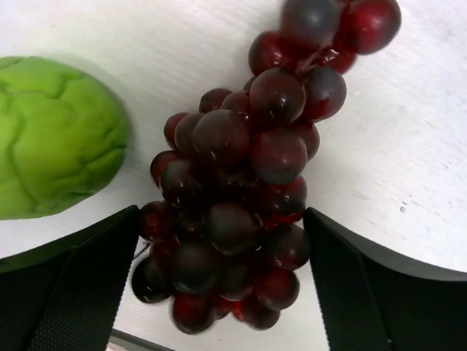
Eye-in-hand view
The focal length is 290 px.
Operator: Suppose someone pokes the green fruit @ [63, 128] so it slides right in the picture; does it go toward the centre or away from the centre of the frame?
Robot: toward the centre
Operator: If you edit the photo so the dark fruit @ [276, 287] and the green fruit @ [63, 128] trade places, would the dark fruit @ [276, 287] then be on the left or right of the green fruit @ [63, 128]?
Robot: left
